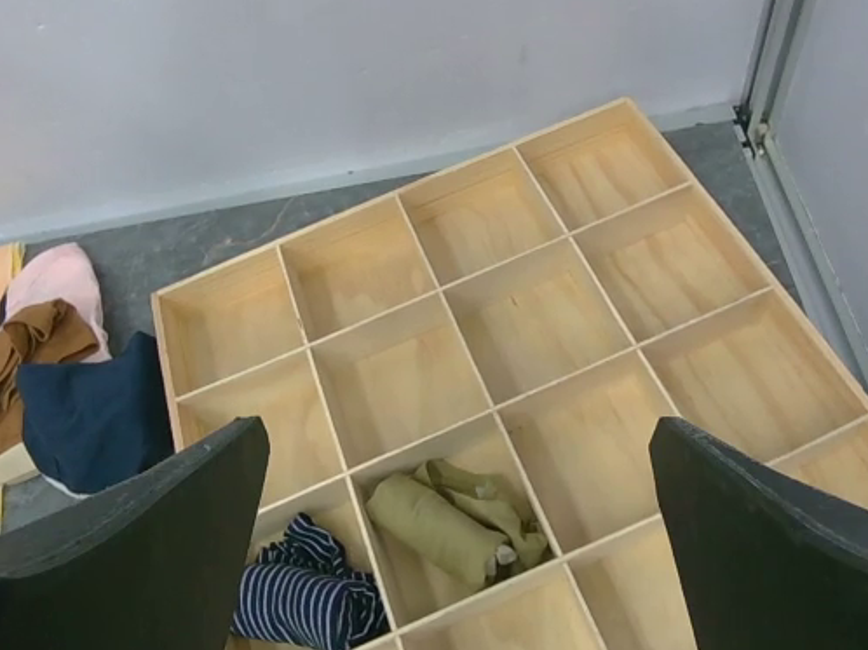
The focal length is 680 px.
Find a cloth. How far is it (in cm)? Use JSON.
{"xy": [96, 429], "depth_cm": 50.0}
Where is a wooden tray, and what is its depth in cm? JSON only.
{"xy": [502, 316], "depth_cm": 55.2}
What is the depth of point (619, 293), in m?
0.55
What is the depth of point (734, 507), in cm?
10.4
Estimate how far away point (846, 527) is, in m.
0.08
